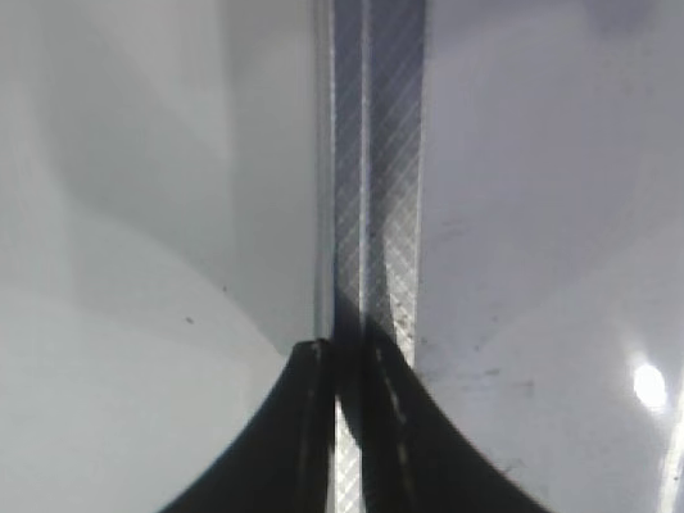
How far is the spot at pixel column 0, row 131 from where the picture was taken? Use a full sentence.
The spot at pixel column 0, row 131 lies at roughly 10.4 centimetres from the camera.

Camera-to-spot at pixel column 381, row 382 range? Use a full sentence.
The camera is separated from the spot at pixel column 381, row 382 by 9.9 centimetres.

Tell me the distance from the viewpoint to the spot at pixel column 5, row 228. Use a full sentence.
The range from the camera to the spot at pixel column 5, row 228 is 11.0 centimetres.

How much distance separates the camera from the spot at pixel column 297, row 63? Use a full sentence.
The spot at pixel column 297, row 63 lies at roughly 10.7 centimetres from the camera.

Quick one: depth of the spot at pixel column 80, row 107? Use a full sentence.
The spot at pixel column 80, row 107 appears at a camera distance of 10.4 centimetres.

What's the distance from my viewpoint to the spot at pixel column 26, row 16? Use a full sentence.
From the look of it, the spot at pixel column 26, row 16 is 9.8 centimetres from the camera.

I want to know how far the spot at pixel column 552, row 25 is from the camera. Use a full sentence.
From the look of it, the spot at pixel column 552, row 25 is 10.1 centimetres from the camera.

